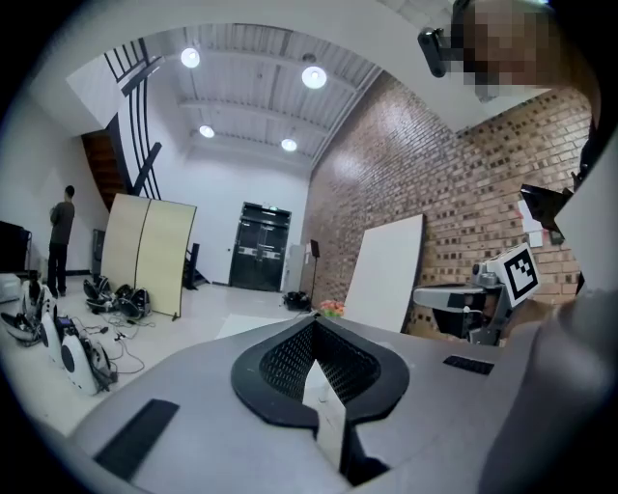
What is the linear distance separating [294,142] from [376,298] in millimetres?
5404

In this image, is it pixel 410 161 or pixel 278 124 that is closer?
pixel 410 161

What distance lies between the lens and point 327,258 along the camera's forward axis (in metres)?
3.193

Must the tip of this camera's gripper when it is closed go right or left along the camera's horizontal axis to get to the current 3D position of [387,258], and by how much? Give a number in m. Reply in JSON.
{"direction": "right", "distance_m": 0.788}

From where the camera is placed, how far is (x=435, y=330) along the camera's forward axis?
0.896 meters

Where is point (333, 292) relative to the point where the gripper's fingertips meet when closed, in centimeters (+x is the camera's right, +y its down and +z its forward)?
(40.0, 85.6, 257.0)

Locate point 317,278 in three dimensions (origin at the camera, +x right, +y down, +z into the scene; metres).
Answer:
(0.125, 0.824, 3.549)

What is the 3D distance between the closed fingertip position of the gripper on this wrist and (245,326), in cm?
84.5

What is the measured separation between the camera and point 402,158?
1537 mm

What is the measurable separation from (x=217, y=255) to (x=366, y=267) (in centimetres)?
512.3

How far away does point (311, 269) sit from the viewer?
13.413 feet

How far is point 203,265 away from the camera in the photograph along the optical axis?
14.838ft

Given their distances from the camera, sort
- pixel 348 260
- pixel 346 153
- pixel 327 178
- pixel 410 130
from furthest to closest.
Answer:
pixel 327 178
pixel 346 153
pixel 348 260
pixel 410 130

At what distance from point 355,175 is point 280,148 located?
16.192 feet

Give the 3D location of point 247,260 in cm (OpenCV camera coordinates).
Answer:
(-243.2, 60.2, 523.1)

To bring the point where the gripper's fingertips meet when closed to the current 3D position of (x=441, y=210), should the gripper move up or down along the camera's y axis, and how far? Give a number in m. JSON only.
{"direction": "up", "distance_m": 0.365}

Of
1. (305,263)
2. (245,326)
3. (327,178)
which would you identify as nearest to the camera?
(245,326)

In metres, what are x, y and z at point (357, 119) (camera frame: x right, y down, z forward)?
(1.098, -3.044, 2.785)

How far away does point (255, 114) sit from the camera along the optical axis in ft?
12.046

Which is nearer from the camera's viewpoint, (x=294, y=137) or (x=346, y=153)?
(x=346, y=153)

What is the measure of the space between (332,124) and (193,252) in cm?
609.2

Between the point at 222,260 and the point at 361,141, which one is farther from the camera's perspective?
the point at 222,260

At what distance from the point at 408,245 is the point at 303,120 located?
548.5cm

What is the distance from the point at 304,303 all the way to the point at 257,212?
387.4 centimetres

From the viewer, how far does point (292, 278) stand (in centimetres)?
477.0

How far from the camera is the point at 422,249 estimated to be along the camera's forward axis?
112.3 cm

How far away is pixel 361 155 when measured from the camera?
8.139 ft
